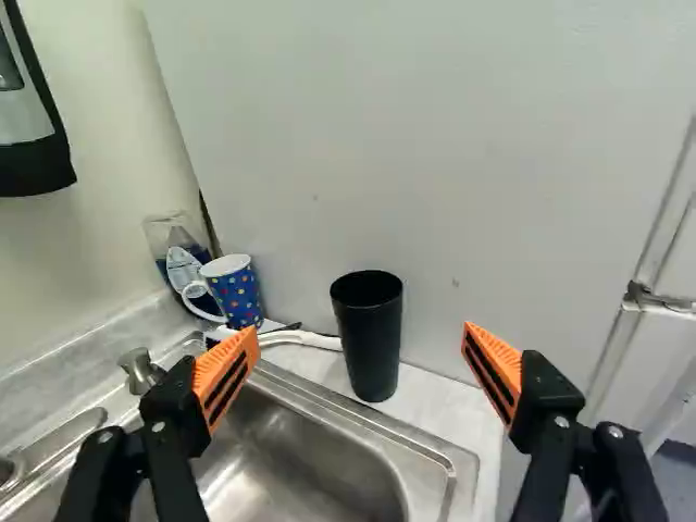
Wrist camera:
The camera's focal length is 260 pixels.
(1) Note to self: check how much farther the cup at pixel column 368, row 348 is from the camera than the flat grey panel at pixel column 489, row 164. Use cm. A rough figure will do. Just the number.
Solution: 6
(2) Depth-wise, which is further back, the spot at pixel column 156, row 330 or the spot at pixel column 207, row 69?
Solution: spot at pixel column 156, row 330
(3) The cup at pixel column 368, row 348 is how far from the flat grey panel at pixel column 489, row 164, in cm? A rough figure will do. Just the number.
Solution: 24
